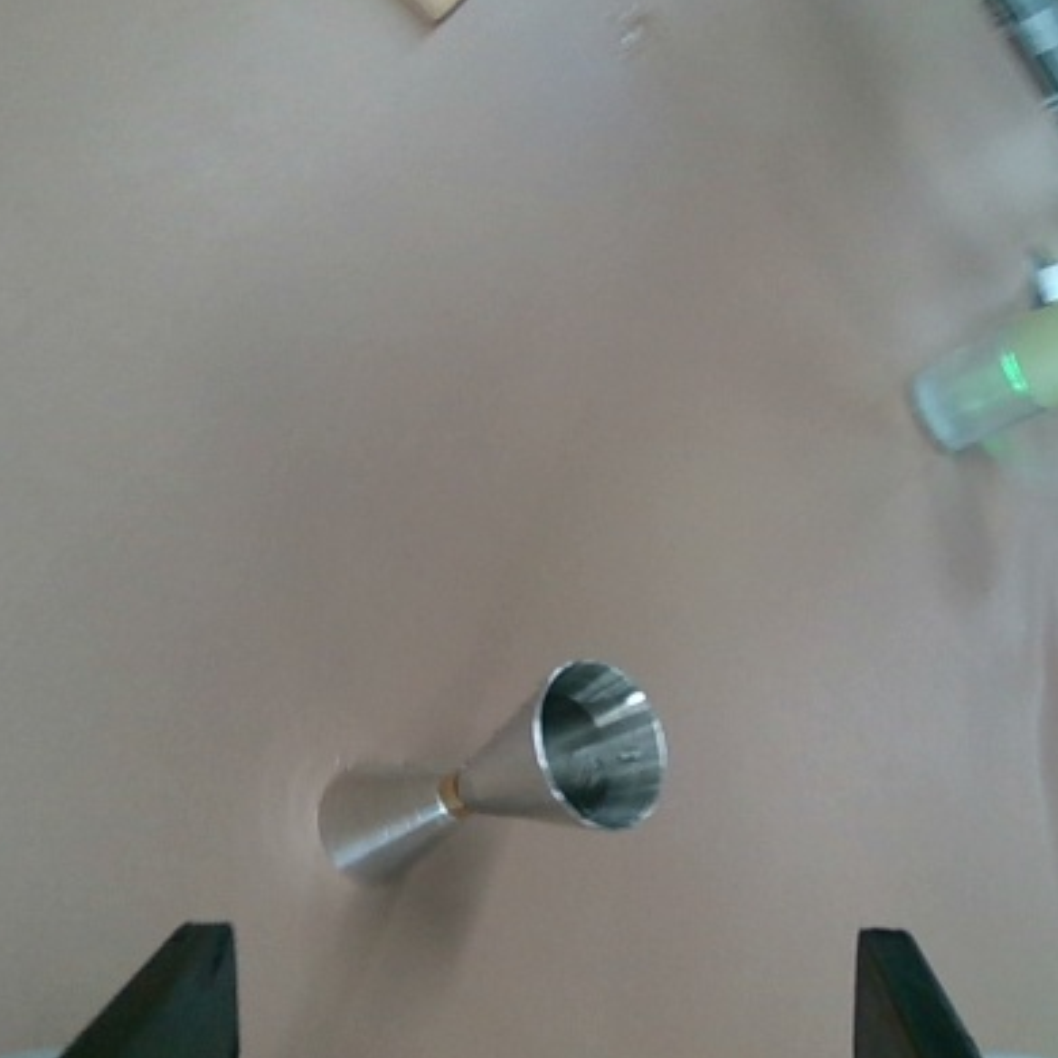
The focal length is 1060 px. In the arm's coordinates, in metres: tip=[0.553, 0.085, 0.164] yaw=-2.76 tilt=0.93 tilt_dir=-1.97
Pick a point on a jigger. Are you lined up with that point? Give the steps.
Jigger: at (581, 755)
Where the gripper would land if lowered straight down: (118, 1033)
Error right in the image: about 0.081 m
Error up in the image: about 0.071 m
Image right, in the arm's axes = (cos(yaw), sin(yaw)) = (cos(-2.76), sin(-2.76)) = (-0.928, -0.372)
Image up, in the arm's axes = (-sin(yaw), cos(yaw)) = (0.372, -0.928)
Move = error right * image right + error up * image up = 0.081 * (-0.928, -0.372) + 0.071 * (0.372, -0.928) = (-0.049, -0.096) m
Goal = tip + move = (0.553, 0.085) + (-0.049, -0.096) = (0.504, -0.011) m
Distance to move = sqrt((-0.049)^2 + (-0.096)^2) = 0.108 m
Lined up (within 0.02 m)? 0.108 >= 0.02, so no
